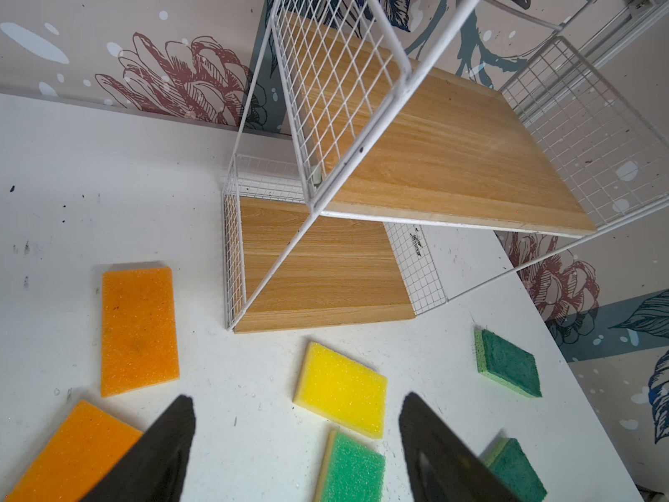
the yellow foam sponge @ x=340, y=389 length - 11.8 cm
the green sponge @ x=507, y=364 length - 12.3 cm
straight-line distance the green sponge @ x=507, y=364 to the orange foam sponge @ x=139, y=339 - 55.9 cm
